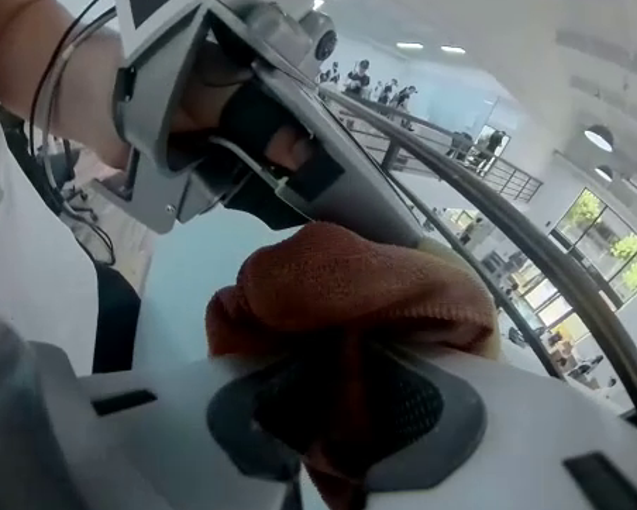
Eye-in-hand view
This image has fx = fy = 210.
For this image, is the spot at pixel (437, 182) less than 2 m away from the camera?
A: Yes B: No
B
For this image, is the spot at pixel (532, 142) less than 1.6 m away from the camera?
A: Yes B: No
B
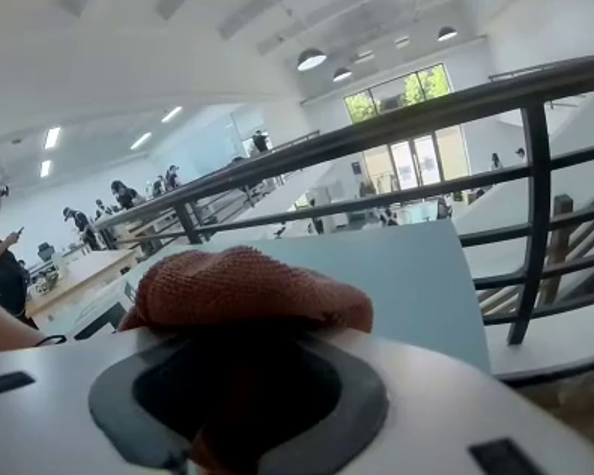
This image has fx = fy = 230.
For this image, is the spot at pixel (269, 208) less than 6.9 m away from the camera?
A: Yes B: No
A
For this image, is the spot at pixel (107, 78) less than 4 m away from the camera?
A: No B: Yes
B
